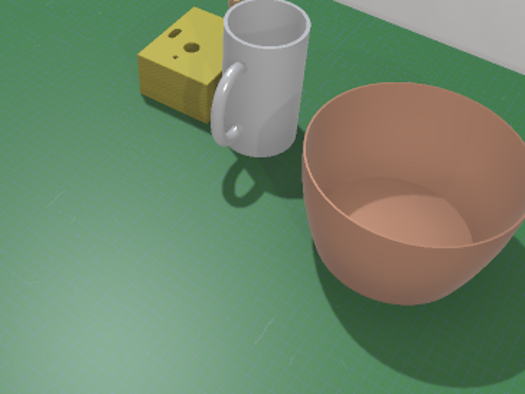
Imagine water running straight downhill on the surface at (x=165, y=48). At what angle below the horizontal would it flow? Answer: About 0 degrees.
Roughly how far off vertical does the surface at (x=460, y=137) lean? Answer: About 9 degrees.
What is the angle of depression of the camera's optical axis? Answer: About 49 degrees.
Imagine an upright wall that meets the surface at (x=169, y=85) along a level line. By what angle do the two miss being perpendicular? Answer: About 90 degrees.
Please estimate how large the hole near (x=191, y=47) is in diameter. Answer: About 1.5 centimeters.
